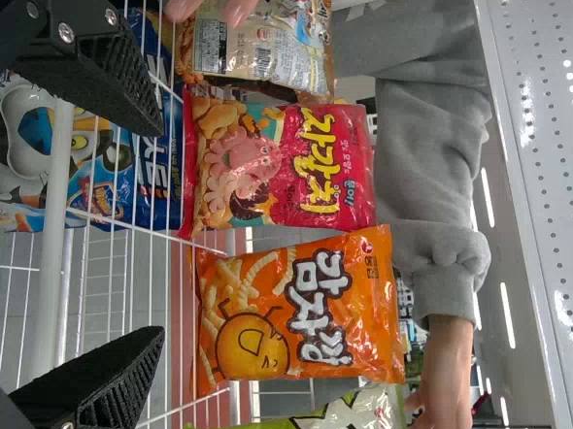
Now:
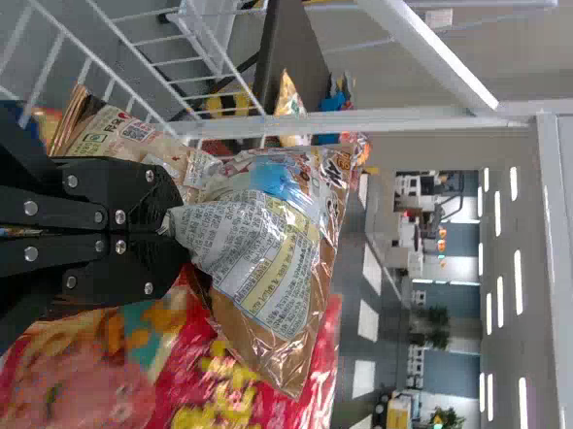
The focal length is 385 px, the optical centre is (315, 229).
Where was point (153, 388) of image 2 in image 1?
[279, 148]
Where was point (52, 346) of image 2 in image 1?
[216, 135]
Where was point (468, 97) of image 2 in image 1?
out of view
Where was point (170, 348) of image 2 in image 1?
[282, 127]
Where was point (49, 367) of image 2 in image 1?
[218, 144]
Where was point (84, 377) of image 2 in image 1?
[240, 146]
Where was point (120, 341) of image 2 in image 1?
[254, 126]
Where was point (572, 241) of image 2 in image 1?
[495, 36]
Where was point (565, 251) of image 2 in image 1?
[492, 43]
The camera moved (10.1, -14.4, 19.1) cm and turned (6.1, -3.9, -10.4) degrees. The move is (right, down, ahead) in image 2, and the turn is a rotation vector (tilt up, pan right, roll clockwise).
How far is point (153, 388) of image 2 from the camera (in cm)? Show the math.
In image 1: (279, 148)
Lens distortion: small
With the camera's turn undone = (279, 148) rotated by (-6.1, 3.9, 10.4) degrees = (317, 187)
Parallax in y = 187 - 388 = -201 px
Pixels from centre = 187 - 229 = -42 px
Depth = (focal length × move down - pixels from centre × move ahead) / parallax = (385 × (-14.4) - (-42) × 19.1) / (-201) = (-5544 - (-802.2)) / (-201) = -4741.8 / (-201) = 23.6 cm
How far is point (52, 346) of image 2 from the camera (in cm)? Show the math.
In image 1: (216, 135)
Lens distortion: small
With the camera's turn undone = (216, 135) rotated by (-6.1, 3.9, 10.4) degrees = (259, 165)
Parallax in x = 259 - 52 = 207 px
Pixels from centre = 259 - 315 = -56 px
Depth = (focal length × move right - pixels from centre × move ahead) / parallax = (385 × 10.1 - (-56) × 19.1) / 207 = (3888.5 - (-1069.6)) / 207 = 4958.1 / 207 = 24.0 cm
